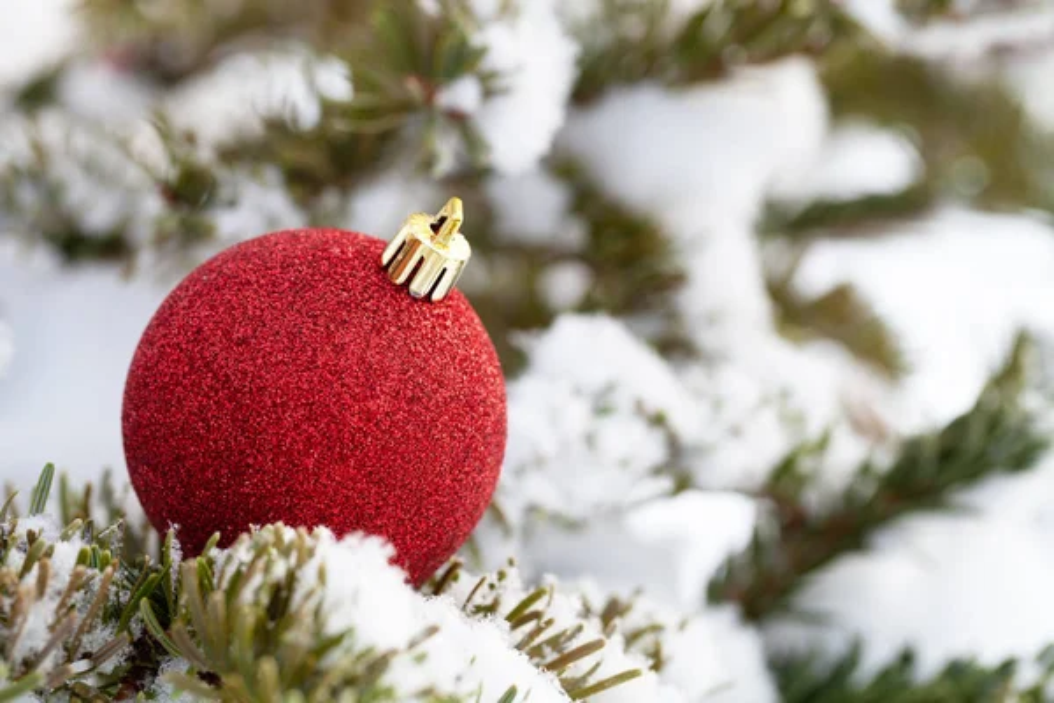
Need the closer of the conifer sprig at x=882, y=492 and the gold ornament cap to the camera. Answer in a sentence.
Of the gold ornament cap and the conifer sprig at x=882, y=492, the one nearer the lens is the gold ornament cap.

What's the 3D distance the glittery red bauble at x=317, y=399 to the gold ornament cap at x=429, y=252? In m, please. Round it. Answer in a sentence.
Between the glittery red bauble at x=317, y=399 and the gold ornament cap at x=429, y=252, the distance is 0.03 m.

How far should the jaws open to grab the glittery red bauble? In m, please. Round it. Answer in a sentence.
The glittery red bauble is roughly 0.06 m across.

From this photo, how wide is the gold ornament cap? In m, please. Round it. Answer in a sentence.
Edge to edge, the gold ornament cap spans 0.01 m.

From where this photo was taken, how far away is the glittery red bauble? In m, please. Round it. Answer in a sentence.
Measured from the camera, the glittery red bauble is 0.21 m away.

